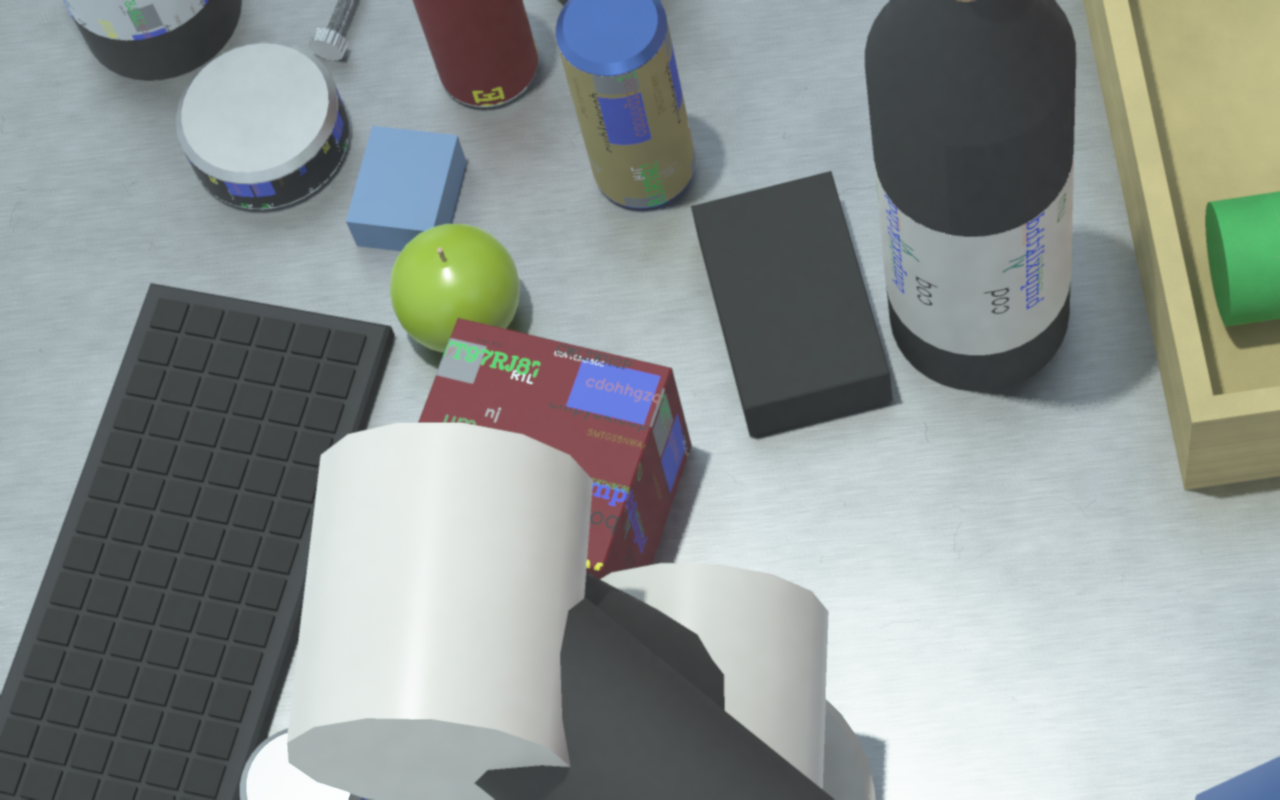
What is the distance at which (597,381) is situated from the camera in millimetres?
1300

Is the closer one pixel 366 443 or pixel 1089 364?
pixel 366 443

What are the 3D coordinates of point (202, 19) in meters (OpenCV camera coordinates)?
(-0.229, -0.199, 1.482)

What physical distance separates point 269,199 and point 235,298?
0.190 ft

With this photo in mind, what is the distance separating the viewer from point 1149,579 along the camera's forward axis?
1.32 metres

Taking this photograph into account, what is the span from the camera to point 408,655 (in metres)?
1.01

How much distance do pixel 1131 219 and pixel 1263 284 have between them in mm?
90

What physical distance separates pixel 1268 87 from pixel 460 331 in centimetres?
42.9

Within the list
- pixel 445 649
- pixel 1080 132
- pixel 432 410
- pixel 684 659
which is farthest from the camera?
pixel 1080 132

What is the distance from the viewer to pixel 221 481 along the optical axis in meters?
1.38

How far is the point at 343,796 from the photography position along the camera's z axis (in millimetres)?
1178

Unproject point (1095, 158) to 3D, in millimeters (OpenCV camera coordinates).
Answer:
(228, -121, 1417)

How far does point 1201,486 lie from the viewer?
1.33 metres

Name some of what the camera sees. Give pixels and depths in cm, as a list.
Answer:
- keyboard [184, 552]: 136.7 cm
- block [404, 186]: 143.0 cm

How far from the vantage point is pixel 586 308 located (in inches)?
55.77

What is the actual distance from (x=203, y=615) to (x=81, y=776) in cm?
9.4

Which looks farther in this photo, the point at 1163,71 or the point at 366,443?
the point at 1163,71

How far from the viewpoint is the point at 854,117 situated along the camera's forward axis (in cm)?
144.5
